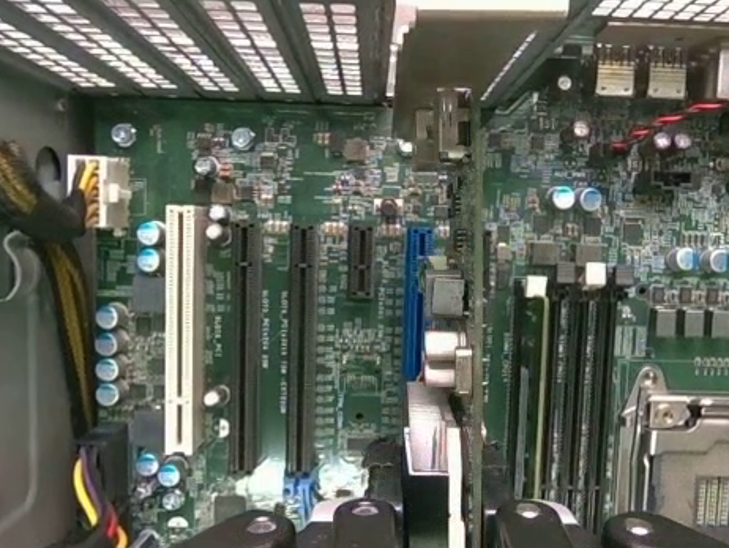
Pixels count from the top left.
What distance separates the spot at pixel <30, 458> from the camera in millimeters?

201 mm

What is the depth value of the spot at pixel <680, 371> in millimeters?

224 mm

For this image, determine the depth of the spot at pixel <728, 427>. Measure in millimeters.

220 mm

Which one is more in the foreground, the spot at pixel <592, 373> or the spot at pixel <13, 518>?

the spot at pixel <13, 518>

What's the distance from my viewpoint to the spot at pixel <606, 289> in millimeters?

210 mm

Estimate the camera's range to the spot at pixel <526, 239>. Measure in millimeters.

223 mm

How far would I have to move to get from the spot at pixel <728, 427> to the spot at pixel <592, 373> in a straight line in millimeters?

55 mm

